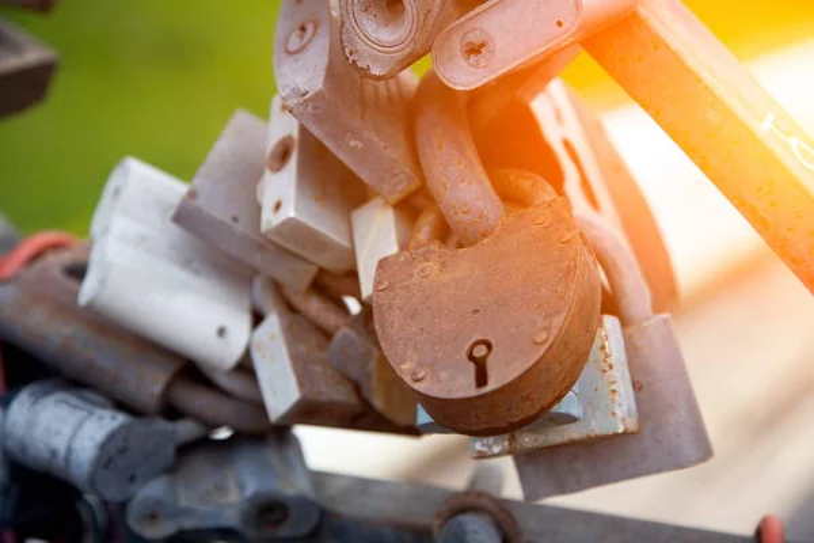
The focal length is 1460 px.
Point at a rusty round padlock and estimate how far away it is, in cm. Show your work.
Position in the image: (485, 287)
Opposite edges: (430, 72), (506, 431)
Apparent size = sqrt((506 - 430)^2 + (431 - 72)^2) = 367 px
Actual size: about 9.9 cm
Depth = focal length * actual size / apparent size = 1460 * 9.9 / 367 = 39.4 cm
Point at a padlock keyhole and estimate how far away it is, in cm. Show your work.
Position in the image: (479, 360)
Opposite edges: (479, 340), (480, 387)
Apparent size = sqrt((480 - 479)^2 + (387 - 340)^2) = 47 px
Actual size: about 1.3 cm
Depth = focal length * actual size / apparent size = 1460 * 1.3 / 47 = 40.4 cm
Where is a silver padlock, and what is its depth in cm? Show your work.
Position in the image: (650, 387)
Opposite edges: (612, 482), (626, 249)
Apparent size = sqrt((626 - 612)^2 + (482 - 249)^2) = 233 px
Actual size: about 7.2 cm
Depth = focal length * actual size / apparent size = 1460 * 7.2 / 233 = 45.1 cm
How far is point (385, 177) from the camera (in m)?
0.455
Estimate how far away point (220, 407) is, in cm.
54.8
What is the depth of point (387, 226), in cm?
46.2
